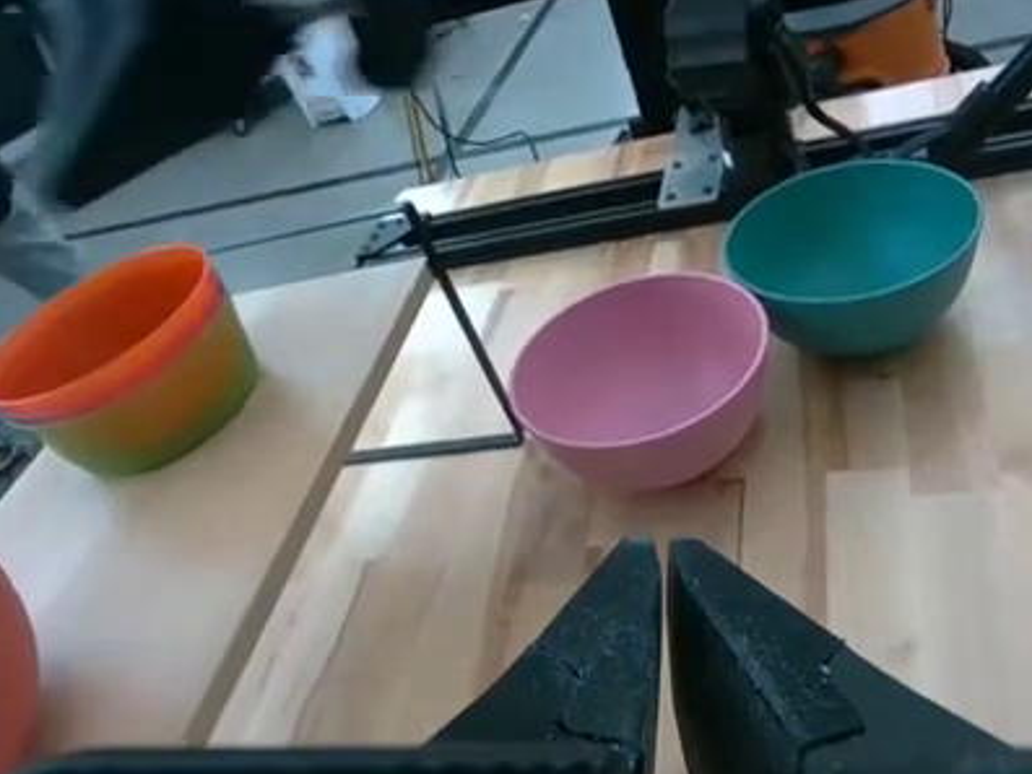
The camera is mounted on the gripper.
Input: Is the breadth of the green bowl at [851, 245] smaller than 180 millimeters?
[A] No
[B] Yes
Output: [B] Yes
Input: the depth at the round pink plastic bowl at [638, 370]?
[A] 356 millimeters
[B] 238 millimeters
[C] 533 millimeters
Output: [C] 533 millimeters
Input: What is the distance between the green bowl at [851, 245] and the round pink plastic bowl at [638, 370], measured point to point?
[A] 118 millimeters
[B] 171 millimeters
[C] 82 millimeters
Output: [B] 171 millimeters
